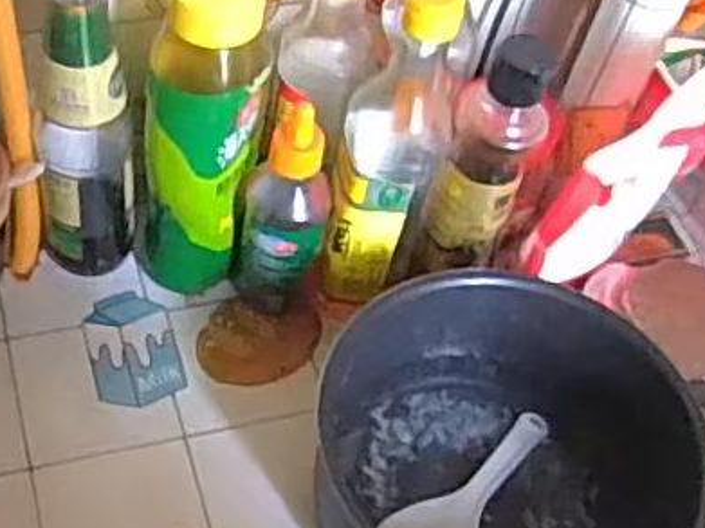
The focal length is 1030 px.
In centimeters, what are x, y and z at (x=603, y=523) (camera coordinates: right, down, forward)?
(15.4, 16.1, 65.1)

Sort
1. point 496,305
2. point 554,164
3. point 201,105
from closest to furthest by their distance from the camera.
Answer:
point 201,105
point 496,305
point 554,164

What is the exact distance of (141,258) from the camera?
72.5 cm

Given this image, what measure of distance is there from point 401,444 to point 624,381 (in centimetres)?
14.1

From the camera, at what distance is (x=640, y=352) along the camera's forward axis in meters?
0.626

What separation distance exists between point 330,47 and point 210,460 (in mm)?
267

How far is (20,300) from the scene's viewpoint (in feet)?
2.260

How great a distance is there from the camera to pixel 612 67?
703 mm

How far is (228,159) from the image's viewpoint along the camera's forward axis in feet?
2.050

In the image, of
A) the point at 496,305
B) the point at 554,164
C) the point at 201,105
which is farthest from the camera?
the point at 554,164

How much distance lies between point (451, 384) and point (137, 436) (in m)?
0.214

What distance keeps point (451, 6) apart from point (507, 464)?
28.6cm

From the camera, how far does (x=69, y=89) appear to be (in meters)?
0.585

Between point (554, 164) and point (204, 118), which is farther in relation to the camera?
point (554, 164)

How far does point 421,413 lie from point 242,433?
0.390ft

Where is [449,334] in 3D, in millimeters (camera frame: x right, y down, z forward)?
(62, 46, 676)

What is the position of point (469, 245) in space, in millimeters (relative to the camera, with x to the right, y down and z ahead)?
(75, -11, 681)

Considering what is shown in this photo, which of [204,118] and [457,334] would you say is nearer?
[204,118]

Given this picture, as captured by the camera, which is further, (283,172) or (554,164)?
(554,164)

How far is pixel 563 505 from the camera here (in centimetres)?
65.7

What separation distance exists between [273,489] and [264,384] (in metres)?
0.081

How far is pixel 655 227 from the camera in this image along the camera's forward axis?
83.4cm

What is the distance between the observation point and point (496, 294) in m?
0.657
